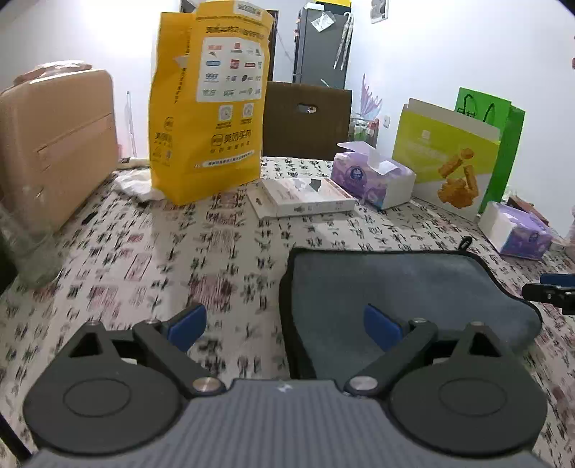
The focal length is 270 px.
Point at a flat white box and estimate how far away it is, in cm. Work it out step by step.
Location: (306, 198)
Endpoints: (250, 199), (350, 194)
Span in the image = sqrt((350 - 250)^2 + (199 - 194)^2) = 100 px
Physical span: about 16.0 cm
Distance = focal length * physical span / span in the image = 270 * 16.0 / 100 = 43.2 cm
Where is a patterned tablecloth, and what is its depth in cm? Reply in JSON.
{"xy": [179, 259], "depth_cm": 29.2}
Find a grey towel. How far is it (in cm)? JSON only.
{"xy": [395, 284], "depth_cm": 27.3}
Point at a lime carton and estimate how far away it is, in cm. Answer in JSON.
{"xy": [446, 162], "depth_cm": 43.4}
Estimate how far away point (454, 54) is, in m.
0.884
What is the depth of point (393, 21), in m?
1.358
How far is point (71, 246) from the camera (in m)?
0.284
